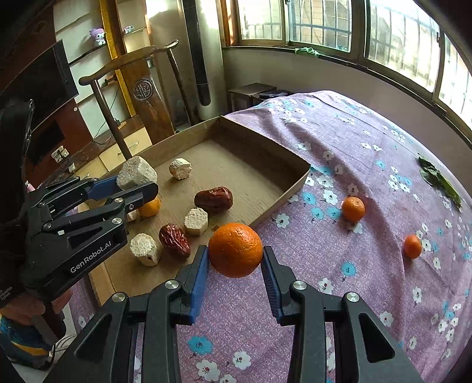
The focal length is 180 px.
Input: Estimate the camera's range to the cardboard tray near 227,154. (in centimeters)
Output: 30.1 cm.
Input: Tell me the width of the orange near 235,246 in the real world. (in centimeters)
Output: I'd put it at 3.3 cm.
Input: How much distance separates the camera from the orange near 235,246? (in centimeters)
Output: 10.4 cm, roughly.
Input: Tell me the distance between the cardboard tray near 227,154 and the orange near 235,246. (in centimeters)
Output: I'd say 22.5 cm.
